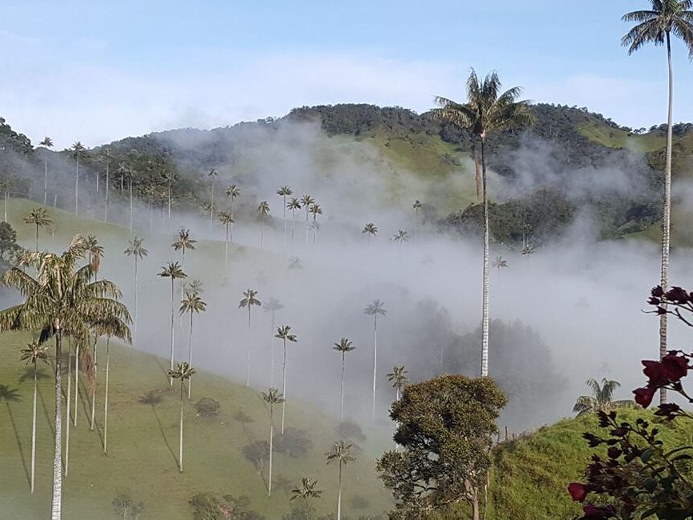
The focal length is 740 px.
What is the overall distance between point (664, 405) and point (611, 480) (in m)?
0.76

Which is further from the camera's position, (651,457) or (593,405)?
(593,405)

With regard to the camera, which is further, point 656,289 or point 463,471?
point 463,471

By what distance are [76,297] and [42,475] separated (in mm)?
53032

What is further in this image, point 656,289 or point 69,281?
point 69,281

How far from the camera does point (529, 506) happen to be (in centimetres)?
3735

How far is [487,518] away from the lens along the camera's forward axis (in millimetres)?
37846

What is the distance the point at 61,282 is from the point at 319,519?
5402cm

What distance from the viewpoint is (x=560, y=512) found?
3643cm

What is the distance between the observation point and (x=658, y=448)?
5733 mm

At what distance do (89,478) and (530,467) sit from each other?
5387cm

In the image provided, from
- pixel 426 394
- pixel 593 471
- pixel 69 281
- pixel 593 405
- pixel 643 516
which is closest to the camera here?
pixel 643 516

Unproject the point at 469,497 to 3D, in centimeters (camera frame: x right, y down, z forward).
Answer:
(618, 1190, 3723)

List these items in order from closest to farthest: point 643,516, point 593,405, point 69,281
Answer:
1. point 643,516
2. point 69,281
3. point 593,405

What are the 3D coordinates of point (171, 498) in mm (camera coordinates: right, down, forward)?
(-18280, 24829, 76891)

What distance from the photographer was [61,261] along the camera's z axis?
3150 centimetres

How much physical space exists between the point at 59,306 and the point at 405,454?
61.9ft

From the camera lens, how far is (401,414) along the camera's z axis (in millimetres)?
38335

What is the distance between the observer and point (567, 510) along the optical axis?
36.2 meters

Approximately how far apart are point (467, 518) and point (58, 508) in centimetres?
1984

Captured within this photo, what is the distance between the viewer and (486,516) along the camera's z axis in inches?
1497

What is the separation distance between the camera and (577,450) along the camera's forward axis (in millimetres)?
40216

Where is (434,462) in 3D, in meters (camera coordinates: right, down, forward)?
(4.45, 10.25, 37.49)
